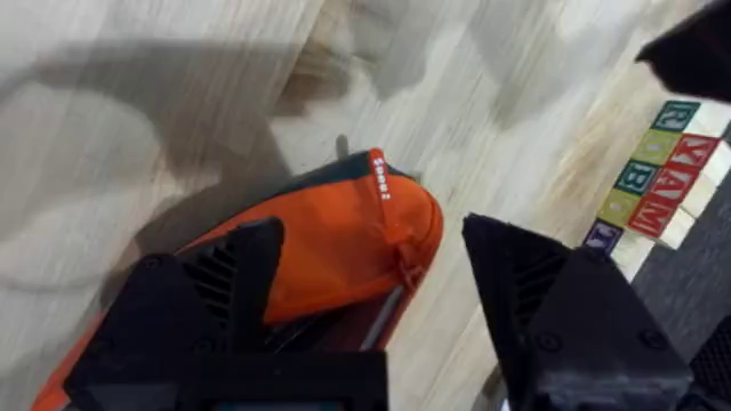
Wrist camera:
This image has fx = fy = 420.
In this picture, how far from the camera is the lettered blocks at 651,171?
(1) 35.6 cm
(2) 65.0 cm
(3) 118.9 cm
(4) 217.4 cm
(1) 35.6 cm
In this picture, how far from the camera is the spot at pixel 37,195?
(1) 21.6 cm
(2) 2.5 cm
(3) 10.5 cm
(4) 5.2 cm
(1) 21.6 cm
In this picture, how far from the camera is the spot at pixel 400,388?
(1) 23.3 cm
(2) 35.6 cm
(2) 35.6 cm
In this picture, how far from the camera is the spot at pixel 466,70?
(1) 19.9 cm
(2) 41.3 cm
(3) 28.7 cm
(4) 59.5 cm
(3) 28.7 cm
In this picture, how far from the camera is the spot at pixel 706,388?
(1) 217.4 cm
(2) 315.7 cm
(1) 217.4 cm
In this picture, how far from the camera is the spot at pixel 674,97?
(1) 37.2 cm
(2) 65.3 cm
(1) 37.2 cm
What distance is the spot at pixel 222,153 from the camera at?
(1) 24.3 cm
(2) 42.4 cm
(1) 24.3 cm
